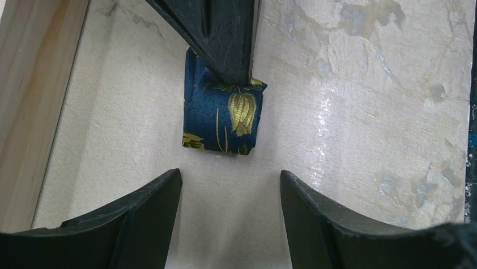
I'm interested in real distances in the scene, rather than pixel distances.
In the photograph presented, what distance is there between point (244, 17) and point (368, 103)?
0.104 m

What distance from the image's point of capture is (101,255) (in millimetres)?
64

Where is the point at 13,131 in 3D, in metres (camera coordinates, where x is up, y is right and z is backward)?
(0.002, -0.117, -0.127)

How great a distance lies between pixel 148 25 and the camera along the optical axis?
0.552ft

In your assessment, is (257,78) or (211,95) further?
(257,78)

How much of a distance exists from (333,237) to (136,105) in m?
0.140

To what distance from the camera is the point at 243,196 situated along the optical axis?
0.503 ft

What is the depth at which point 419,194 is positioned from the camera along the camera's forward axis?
0.512 ft

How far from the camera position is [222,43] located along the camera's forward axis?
126mm

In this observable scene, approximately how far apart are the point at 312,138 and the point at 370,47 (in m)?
0.079

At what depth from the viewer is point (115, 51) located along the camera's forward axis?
0.165 metres

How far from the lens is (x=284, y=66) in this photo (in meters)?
0.166

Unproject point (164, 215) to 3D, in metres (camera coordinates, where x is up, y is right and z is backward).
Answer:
(-0.038, -0.035, -0.116)

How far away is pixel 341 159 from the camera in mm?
158

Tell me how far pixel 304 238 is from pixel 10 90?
6.08 inches

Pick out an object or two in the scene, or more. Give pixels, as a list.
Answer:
- tie (222, 120)

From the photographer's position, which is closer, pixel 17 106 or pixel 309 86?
pixel 17 106
